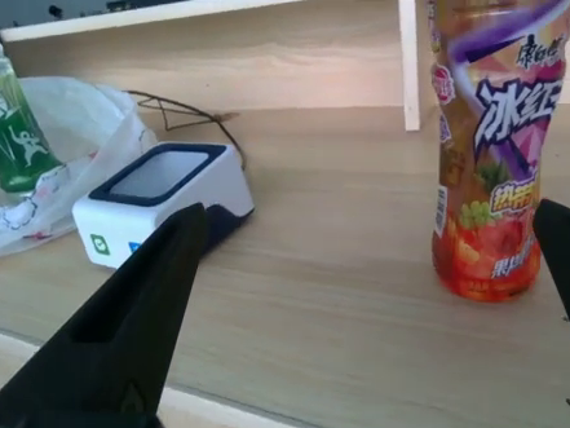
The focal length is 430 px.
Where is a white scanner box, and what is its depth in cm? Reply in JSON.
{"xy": [184, 173], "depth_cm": 33.8}
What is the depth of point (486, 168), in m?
0.209
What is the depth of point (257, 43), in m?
0.654
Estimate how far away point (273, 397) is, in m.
0.212
